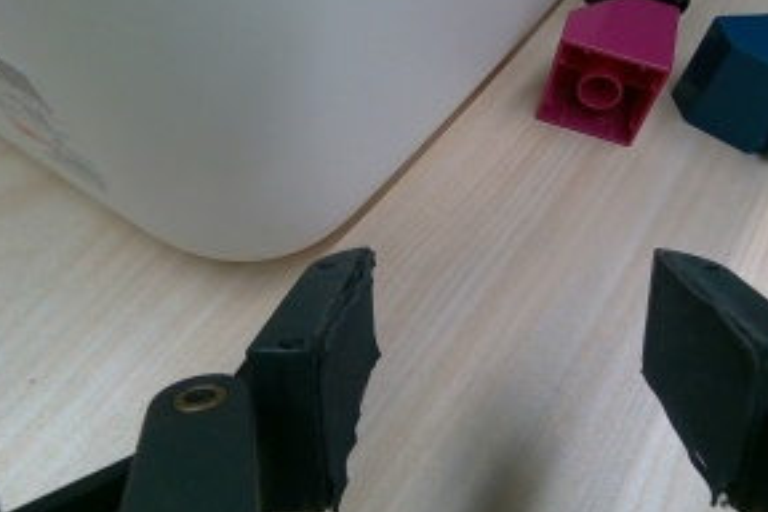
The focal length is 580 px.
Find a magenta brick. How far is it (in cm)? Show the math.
Position in the image: (612, 68)
Edge pixels: (558, 47), (664, 82)
Size in pixels = √((664 - 558)² + (82 - 47)²) = 112 px
Real size ≈ 3.1 cm
Distance from the camera = focal length · real size / size in pixels = 580 · 3.1 / 112 = 16.1 cm
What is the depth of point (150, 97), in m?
0.088
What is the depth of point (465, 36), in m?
0.142
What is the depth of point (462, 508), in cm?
12.7
